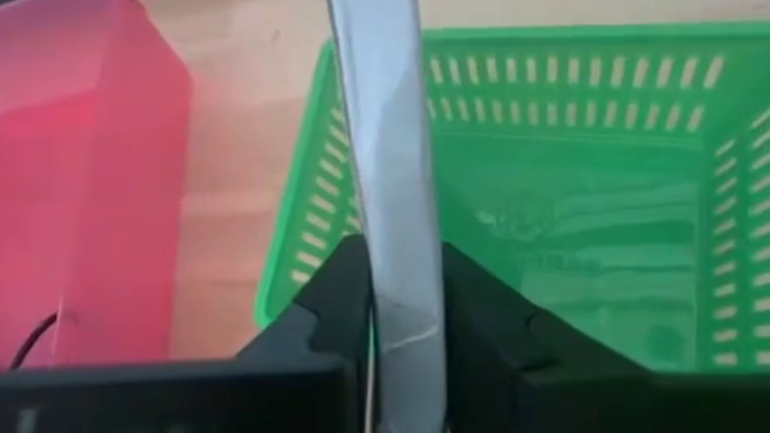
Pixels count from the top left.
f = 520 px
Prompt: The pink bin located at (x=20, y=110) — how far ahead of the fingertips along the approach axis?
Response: It's 23.9 cm.

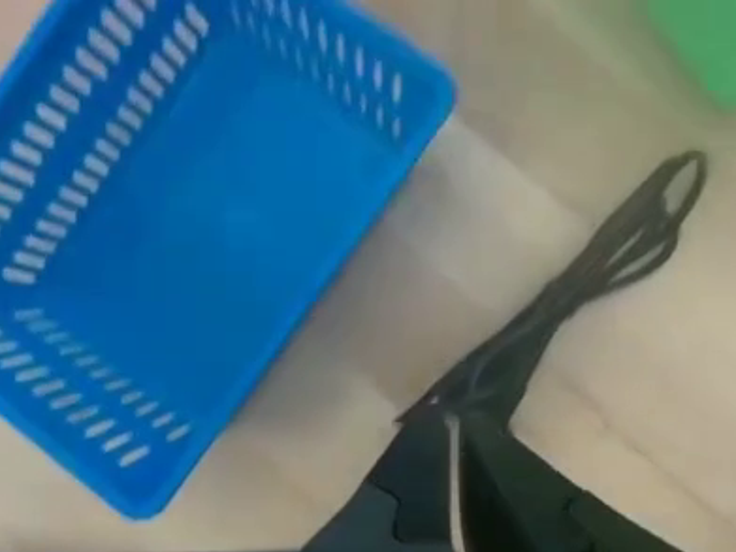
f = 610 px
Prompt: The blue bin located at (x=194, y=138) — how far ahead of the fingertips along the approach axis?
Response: It's 14.1 cm.

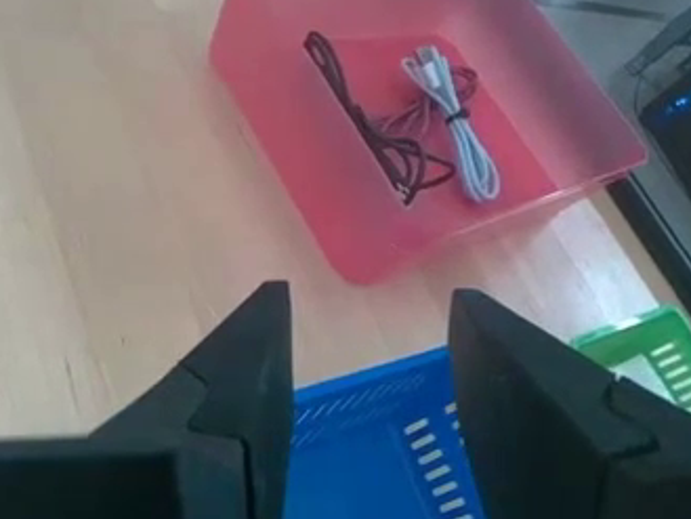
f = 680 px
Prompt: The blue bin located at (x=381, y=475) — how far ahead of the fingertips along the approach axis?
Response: It's 14.1 cm.

